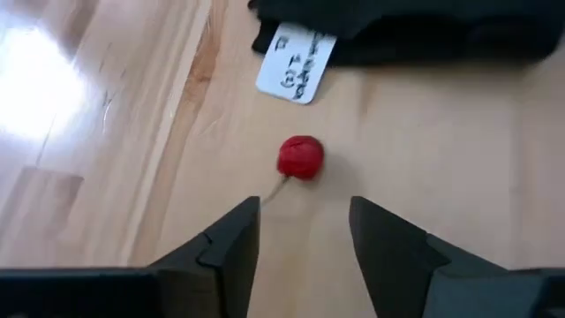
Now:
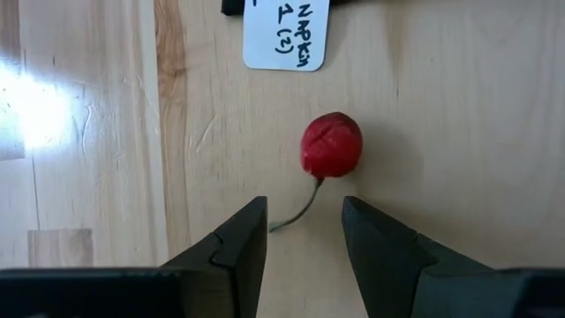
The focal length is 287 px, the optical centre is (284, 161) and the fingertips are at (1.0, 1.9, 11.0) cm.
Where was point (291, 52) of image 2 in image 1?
[291, 88]
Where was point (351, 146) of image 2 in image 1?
[315, 158]
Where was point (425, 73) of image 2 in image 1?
[379, 126]
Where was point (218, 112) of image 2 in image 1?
[224, 115]
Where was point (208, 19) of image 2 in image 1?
[239, 50]
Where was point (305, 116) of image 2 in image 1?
[288, 133]
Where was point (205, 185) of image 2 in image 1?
[196, 164]
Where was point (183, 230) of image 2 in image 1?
[164, 196]
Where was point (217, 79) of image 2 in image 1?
[232, 91]
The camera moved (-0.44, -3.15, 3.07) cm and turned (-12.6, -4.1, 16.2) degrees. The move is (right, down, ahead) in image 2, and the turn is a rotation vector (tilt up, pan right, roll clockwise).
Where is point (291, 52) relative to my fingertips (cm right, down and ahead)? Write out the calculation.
Match in image 1: (291, 88)
Lens distortion: small
With the camera's turn undone = (291, 88) rotated by (12.6, 4.1, -16.2) degrees = (281, 14)
Disparity in y = 14 - 52 = -38 px
Pixels from centre = 14 - 161 = -147 px
Depth = (focal length · move down - pixels from centre · move ahead) / disparity = (287 · (-3.15) - (-147) · 3.07) / (-38) = (-904.05 - (-451.29)) / (-38) = -452.76 / (-38) = 11.9 cm
Right of the camera = (x - centre x) · depth / focal length = (291 - 284) · 11.9 / 287 = 0.3 cm
Down from the camera = (y - centre y) · depth / focal length = (52 - 161) · 11.9 / 287 = -4.5 cm
From the fingertips = (right, down, depth) - fingertips = (0.3, -4.5, 11.9) - (1.0, 1.9, 11.0) = (-0.7, -6.4, 0.9) cm
Between the fingers? no
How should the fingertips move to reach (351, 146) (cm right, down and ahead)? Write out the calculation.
Match in image 1: (315, 158)
Lens distortion: small
With the camera's turn undone = (315, 158) rotated by (12.6, 4.1, -16.2) degrees = (326, 82)
Disparity in y = 82 - 146 = -64 px
Pixels from centre = 82 - 161 = -79 px
Depth = (focal length · move down - pixels from centre · move ahead) / disparity = (287 · (-3.15) - (-79) · 3.07) / (-64) = (-904.05 - (-242.53)) / (-64) = -661.52 / (-64) = 10.3 cm
Right of the camera = (x - centre x) · depth / focal length = (351 - 284) · 10.3 / 287 = 2.4 cm
Down from the camera = (y - centre y) · depth / focal length = (146 - 161) · 10.3 / 287 = -0.5 cm
From the fingertips = (right, down, depth) - fingertips = (2.4, -0.5, 10.3) - (1.0, 1.9, 11.0) = (1.4, -2.4, -0.7) cm
Between the fingers? no
